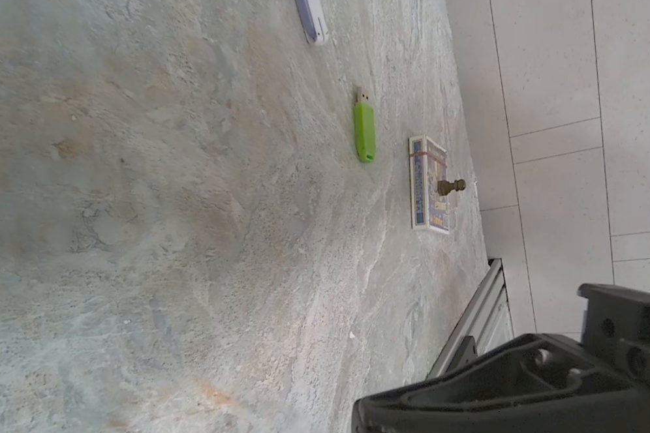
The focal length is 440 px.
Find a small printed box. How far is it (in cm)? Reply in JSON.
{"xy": [429, 162], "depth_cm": 43.7}
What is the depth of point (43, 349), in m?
0.155
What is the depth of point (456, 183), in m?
0.457
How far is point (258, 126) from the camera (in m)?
0.255
